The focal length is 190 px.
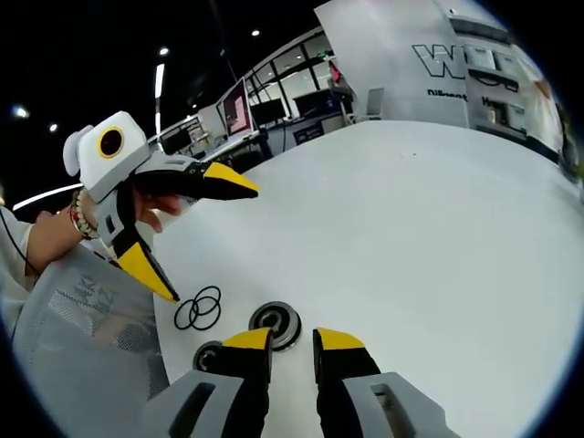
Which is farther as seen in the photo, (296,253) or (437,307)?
(296,253)

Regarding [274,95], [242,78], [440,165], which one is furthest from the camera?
[274,95]

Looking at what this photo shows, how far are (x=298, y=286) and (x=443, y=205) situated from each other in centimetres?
22.2

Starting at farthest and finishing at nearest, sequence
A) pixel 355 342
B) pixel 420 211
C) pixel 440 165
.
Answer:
pixel 440 165, pixel 420 211, pixel 355 342

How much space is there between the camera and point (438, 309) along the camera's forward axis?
116 millimetres

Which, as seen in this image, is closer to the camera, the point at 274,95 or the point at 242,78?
the point at 242,78

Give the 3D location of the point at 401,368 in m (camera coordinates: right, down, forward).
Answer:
(0.075, 0.092, 0.095)

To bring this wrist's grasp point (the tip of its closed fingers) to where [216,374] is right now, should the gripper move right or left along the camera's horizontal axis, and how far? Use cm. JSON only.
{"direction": "left", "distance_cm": 3.2}

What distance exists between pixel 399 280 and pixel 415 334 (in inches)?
2.16

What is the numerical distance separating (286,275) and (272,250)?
0.168 ft

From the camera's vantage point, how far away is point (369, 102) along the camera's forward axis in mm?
1777

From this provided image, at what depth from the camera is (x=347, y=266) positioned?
188 millimetres

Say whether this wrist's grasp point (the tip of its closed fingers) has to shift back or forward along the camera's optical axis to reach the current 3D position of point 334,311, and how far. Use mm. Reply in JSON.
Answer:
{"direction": "forward", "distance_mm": 28}

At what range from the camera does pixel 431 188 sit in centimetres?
24.3

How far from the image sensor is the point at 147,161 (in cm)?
14.4

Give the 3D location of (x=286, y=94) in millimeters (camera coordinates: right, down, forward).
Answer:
(-133, -2938, 3246)

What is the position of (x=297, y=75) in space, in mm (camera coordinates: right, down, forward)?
(88, -3094, 2784)

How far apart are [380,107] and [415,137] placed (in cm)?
166.5

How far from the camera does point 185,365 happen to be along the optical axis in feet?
0.459

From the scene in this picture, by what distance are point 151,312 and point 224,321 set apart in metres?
0.168

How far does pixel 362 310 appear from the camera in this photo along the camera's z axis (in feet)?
0.474

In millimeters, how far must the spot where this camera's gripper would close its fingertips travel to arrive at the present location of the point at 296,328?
12

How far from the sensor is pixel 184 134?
2.749m

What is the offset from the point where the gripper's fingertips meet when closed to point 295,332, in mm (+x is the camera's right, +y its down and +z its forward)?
(-3, 11, 7)

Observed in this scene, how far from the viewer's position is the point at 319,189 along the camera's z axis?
34.6 centimetres

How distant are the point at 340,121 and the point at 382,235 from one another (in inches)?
96.92

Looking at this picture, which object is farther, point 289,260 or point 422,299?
point 289,260
